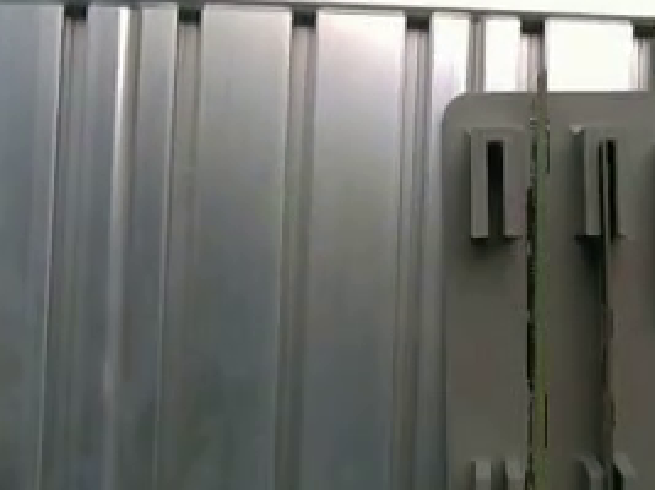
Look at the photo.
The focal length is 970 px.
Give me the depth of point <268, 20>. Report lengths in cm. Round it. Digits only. 34
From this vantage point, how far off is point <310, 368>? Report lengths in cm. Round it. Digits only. 34
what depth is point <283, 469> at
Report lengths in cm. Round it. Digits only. 34
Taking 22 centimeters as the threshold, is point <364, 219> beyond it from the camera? yes
